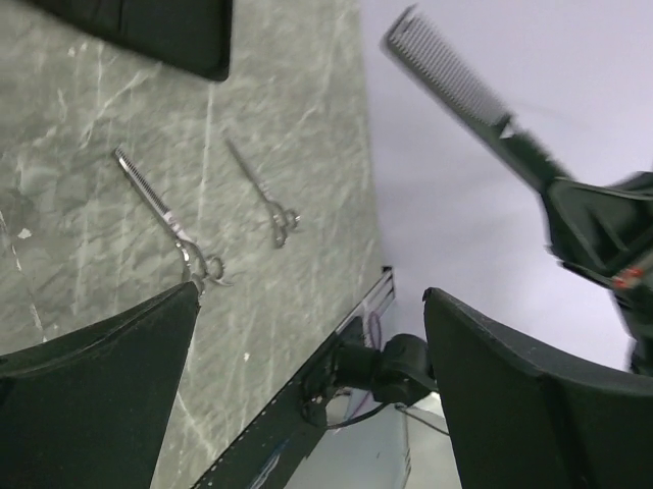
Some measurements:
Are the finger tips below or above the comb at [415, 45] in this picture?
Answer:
Below.
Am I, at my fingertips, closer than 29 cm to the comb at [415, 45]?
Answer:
Yes.
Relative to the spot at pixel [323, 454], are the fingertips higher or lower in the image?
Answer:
Higher.
